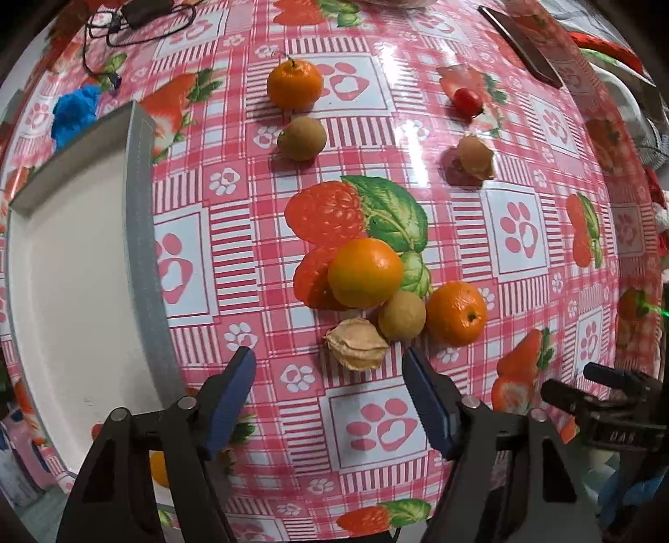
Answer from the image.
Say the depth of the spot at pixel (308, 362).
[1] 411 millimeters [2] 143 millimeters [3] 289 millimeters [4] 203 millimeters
2
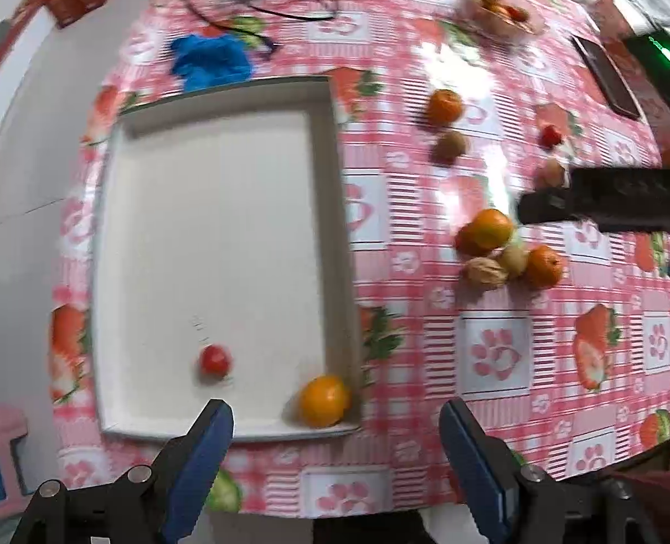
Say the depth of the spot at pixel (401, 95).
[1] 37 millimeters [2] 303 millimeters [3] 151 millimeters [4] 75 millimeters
2
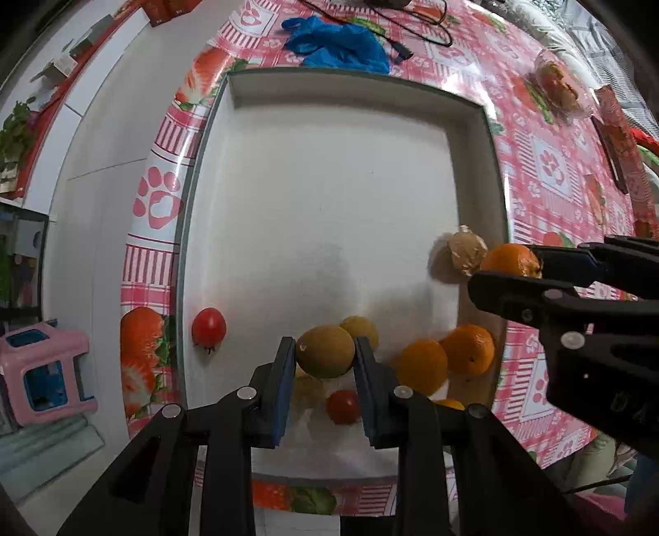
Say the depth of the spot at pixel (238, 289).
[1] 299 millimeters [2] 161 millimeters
2
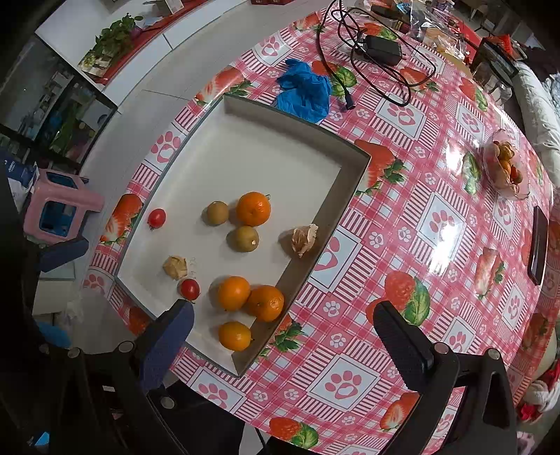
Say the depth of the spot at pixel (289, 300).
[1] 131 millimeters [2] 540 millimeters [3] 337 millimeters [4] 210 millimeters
4
